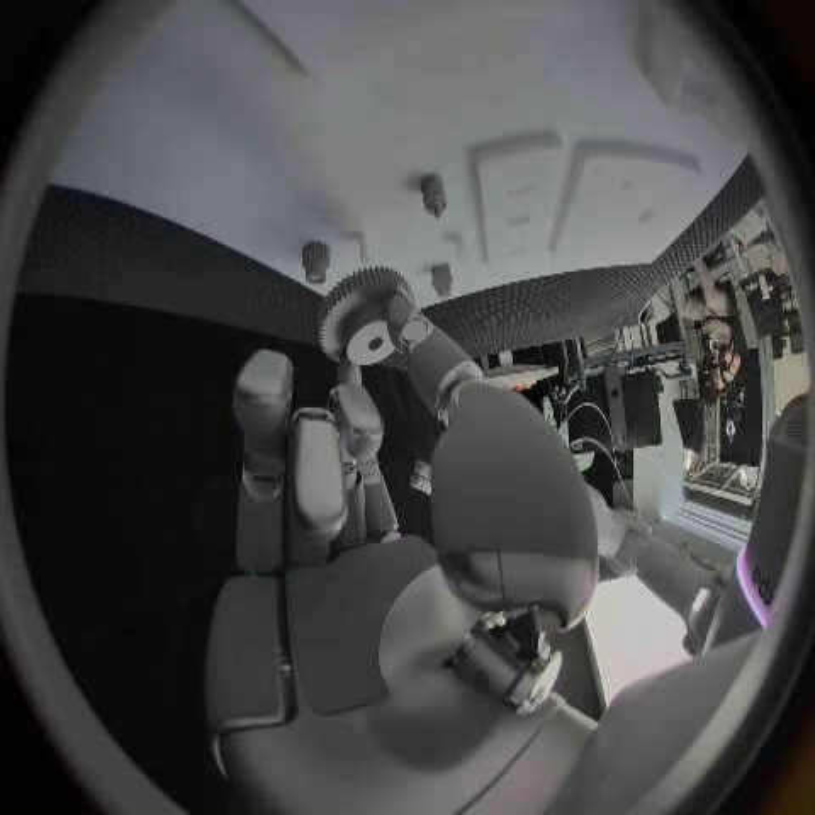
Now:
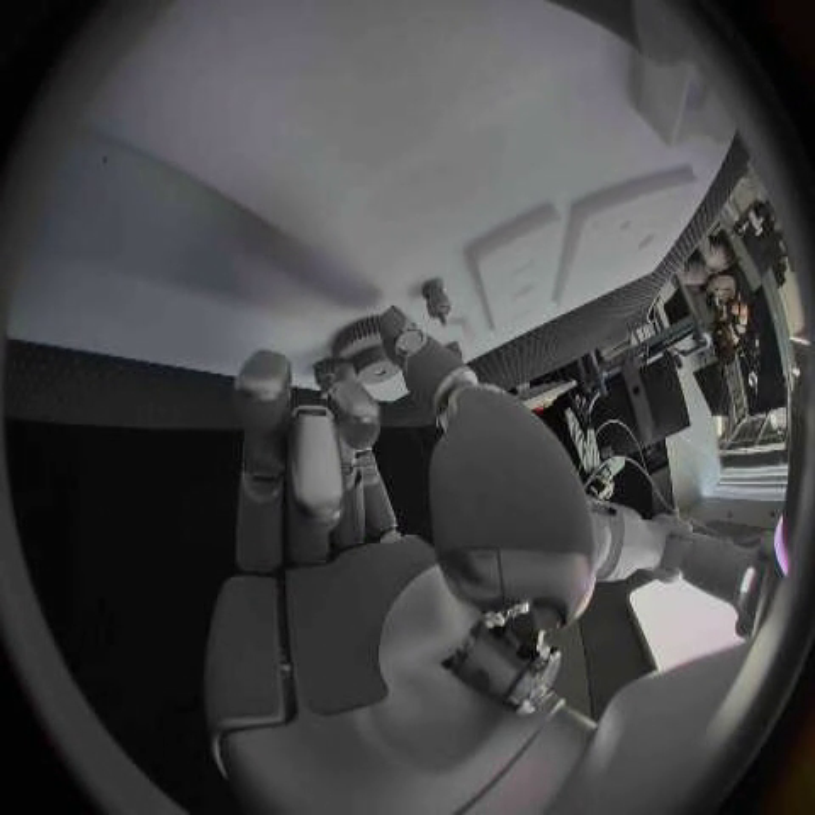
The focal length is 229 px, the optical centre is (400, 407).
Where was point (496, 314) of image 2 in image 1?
[491, 239]
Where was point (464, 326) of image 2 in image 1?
[457, 245]
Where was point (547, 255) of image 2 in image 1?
[547, 187]
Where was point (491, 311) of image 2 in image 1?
[486, 233]
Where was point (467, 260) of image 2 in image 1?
[468, 164]
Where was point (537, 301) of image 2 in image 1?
[532, 241]
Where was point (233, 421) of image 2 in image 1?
[211, 309]
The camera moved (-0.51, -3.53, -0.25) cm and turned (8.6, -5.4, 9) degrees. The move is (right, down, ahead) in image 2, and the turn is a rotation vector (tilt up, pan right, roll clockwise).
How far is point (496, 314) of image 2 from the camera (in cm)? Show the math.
Match in image 1: (491, 239)
Lens distortion: too large to triangulate
Estimated depth ≈ 16.9 cm
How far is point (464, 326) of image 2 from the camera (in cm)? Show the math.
Match in image 1: (457, 245)
Lens distortion: too large to triangulate
Estimated depth ≈ 18.7 cm
